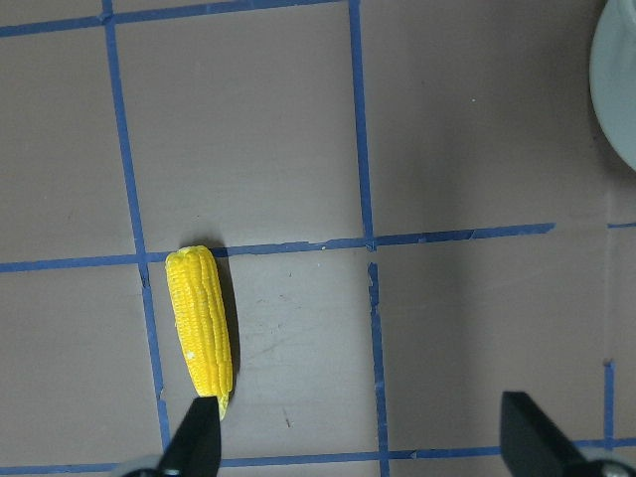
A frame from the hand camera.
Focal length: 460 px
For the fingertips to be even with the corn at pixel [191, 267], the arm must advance 29.0 centimeters.
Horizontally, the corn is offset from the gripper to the left.
